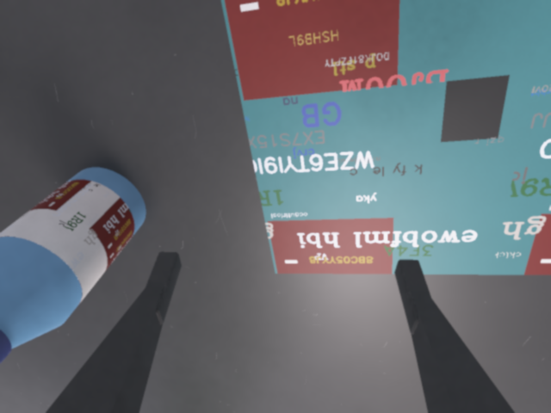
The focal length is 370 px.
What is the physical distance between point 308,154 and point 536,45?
0.093 meters

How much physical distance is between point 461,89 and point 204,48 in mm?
113

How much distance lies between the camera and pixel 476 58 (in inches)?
5.36

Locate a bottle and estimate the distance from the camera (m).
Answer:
[63,252], 0.169 m

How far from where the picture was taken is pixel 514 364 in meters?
0.253

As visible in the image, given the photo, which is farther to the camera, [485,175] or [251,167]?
[251,167]

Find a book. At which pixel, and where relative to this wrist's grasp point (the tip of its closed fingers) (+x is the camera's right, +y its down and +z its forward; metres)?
[399, 132], offset (0.049, -0.051, 0.031)

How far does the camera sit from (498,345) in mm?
246

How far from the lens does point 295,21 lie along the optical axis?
13.9 cm

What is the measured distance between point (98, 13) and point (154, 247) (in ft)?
0.464

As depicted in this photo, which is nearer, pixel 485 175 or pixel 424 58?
pixel 424 58

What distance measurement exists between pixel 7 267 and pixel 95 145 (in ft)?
0.278

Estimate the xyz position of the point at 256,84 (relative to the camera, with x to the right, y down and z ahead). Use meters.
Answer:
(-0.008, -0.052, 0.155)

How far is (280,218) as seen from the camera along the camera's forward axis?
191mm

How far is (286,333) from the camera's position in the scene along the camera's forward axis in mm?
276

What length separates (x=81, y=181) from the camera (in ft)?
0.672

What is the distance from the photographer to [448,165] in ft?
0.527

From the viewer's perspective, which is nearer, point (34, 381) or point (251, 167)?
point (251, 167)

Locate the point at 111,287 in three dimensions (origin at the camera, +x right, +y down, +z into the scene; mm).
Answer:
(-126, 62, 281)
